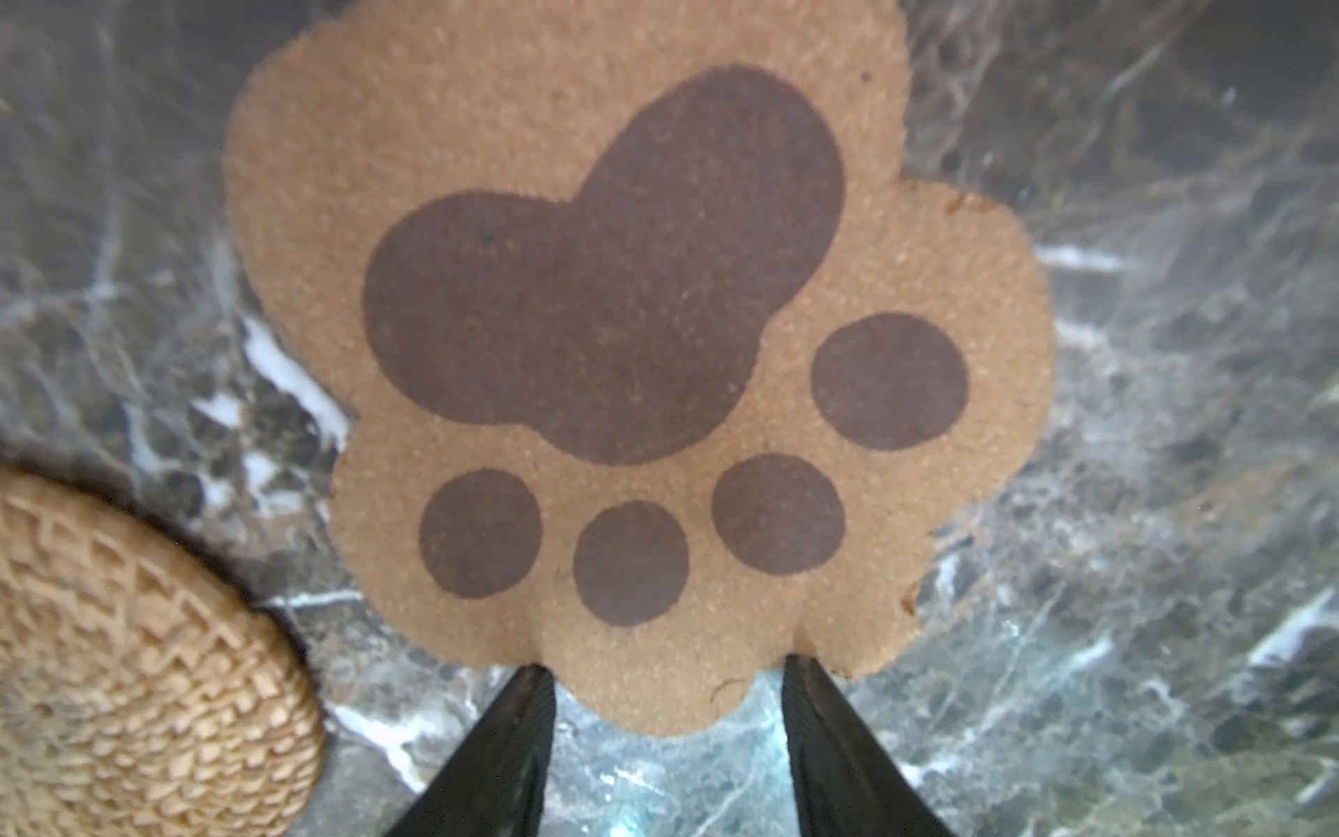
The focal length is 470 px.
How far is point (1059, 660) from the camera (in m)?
0.10
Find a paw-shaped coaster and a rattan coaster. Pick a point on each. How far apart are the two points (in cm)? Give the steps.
Paw-shaped coaster: at (623, 290), depth ≈ 6.6 cm
Rattan coaster: at (130, 667), depth ≈ 9.1 cm
Gap across the image ≈ 11.7 cm
Depth gap = 9.1 − 6.6 = 2.5 cm
Total distance = √(gap across the image² + depth gap²) = √(11.7² + 2.5²) = 12.0 cm
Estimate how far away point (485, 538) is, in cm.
8.0
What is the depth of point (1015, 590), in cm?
9.4
